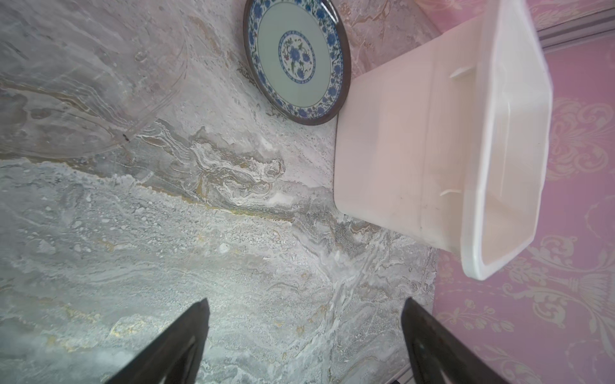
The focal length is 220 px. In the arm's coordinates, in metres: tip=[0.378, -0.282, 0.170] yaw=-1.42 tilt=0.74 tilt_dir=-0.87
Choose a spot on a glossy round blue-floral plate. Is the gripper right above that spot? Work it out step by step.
Glossy round blue-floral plate: at (295, 40)
Spot straight below the gripper: (206, 228)
Gap right in the image ≈ 0.109 m
Gap up in the image ≈ 0.197 m
Image right, in the arm's axes = (cos(yaw), sin(yaw)) = (cos(-1.42), sin(-1.42)) = (0.150, -0.989)
Image up, in the arm's axes = (-sin(yaw), cos(yaw)) = (0.989, 0.150)
Move = gap right × image right + gap up × image up = 0.109 × (0.150, -0.989) + 0.197 × (0.989, 0.150) = (0.211, -0.078) m
Goal = tip + move = (0.378, -0.282) + (0.211, -0.078) = (0.589, -0.360) m
Length of the move = √(0.211² + (-0.078)²) = 0.225 m
Lined up (within 0.02 m)? 0.225 ≥ 0.02, so no
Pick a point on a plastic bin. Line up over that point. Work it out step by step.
Plastic bin: at (443, 141)
Spot straight below the gripper: (206, 228)
Gap right in the image ≈ 0.157 m
Gap up in the image ≈ 0.077 m
Image right, in the arm's axes = (cos(yaw), sin(yaw)) = (cos(-1.42), sin(-1.42)) = (0.150, -0.989)
Image up, in the arm's axes = (-sin(yaw), cos(yaw)) = (0.989, 0.150)
Move = gap right × image right + gap up × image up = 0.157 × (0.150, -0.989) + 0.077 × (0.989, 0.150) = (0.100, -0.144) m
Goal = tip + move = (0.378, -0.282) + (0.100, -0.144) = (0.478, -0.426) m
Length of the move = √(0.100² + (-0.144)²) = 0.175 m
Lined up before moving (within 0.02 m)? 0.175 ≥ 0.02, so no
